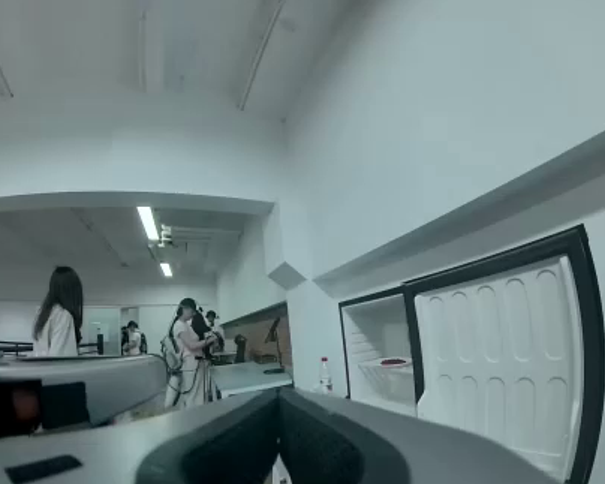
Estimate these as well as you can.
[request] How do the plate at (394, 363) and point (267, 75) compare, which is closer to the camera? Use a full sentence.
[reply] The plate at (394, 363) and point (267, 75) differ in depth, and the closer of them is the plate at (394, 363).
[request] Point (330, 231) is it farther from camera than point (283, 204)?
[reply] Nope.
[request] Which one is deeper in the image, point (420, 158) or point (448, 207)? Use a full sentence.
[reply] Looking at point (448, 207) and point (420, 158), the one further back is point (420, 158).
